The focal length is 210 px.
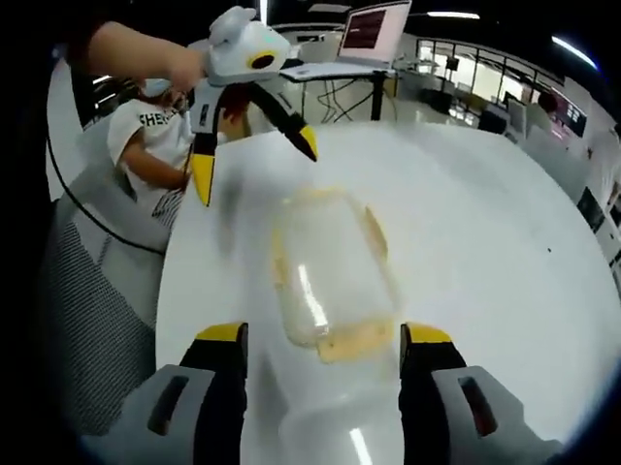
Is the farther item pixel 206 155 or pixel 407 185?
pixel 407 185

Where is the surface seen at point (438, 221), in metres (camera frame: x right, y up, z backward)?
(0.157, 0.018, -0.237)

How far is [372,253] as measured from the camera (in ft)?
0.685

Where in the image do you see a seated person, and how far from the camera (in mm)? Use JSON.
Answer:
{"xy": [156, 145], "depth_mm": 493}

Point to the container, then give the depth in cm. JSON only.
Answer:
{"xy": [330, 275], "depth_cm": 19.5}

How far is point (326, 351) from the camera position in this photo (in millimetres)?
146

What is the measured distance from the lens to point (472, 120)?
2.975 m

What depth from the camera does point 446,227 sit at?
0.229 m

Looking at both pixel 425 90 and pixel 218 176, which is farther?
pixel 425 90

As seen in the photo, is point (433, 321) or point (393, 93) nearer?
point (433, 321)

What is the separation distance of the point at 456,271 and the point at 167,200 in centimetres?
70.1

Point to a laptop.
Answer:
[373, 29]

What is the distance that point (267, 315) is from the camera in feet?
0.564

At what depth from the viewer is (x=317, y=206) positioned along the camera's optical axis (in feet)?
0.845

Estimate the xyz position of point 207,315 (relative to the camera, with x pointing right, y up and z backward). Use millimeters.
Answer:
(-109, -79, -171)

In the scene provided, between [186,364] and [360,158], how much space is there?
1.184 feet

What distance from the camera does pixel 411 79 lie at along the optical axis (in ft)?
10.731

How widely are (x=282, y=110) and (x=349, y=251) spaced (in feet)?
0.588

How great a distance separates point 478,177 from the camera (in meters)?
0.312

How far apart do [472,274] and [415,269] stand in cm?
7.5
